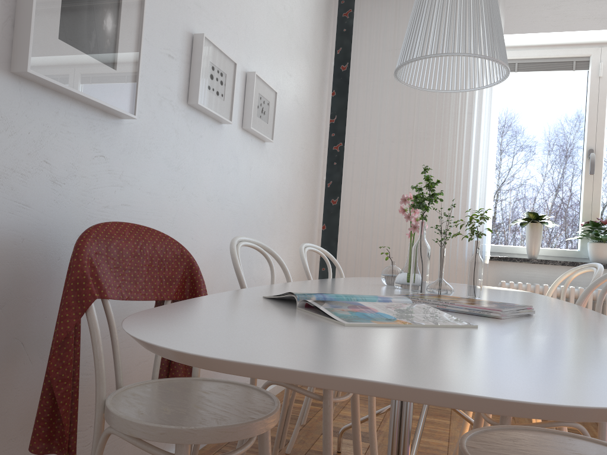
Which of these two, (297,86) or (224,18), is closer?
(224,18)

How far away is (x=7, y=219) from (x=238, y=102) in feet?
4.55

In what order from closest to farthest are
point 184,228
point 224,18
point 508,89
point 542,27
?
point 184,228
point 224,18
point 542,27
point 508,89

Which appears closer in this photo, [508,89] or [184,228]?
[184,228]

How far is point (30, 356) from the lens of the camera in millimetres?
1351

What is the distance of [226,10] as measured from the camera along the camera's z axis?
2.27 m

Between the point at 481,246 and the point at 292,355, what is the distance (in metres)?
3.15

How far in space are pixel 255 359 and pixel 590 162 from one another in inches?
143

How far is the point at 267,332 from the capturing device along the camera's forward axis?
2.35ft

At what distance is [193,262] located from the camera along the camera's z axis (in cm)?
151

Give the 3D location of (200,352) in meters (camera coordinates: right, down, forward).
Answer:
(-0.11, 0.12, 0.55)

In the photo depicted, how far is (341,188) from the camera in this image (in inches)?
153

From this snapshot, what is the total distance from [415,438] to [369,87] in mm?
2772

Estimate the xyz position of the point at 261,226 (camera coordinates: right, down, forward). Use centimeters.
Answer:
(-22, -5, 282)

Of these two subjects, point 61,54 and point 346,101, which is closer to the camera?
point 61,54

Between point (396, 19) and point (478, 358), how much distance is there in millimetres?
3572

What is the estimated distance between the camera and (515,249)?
3700mm

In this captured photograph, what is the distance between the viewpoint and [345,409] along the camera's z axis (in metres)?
2.97

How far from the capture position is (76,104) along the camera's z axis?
1449 mm

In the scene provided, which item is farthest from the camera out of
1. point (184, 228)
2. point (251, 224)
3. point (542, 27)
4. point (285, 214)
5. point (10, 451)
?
point (542, 27)

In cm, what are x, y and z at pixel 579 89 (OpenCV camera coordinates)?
(192, -103, 366)

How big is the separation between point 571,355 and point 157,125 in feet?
4.99

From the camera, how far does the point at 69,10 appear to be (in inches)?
52.7
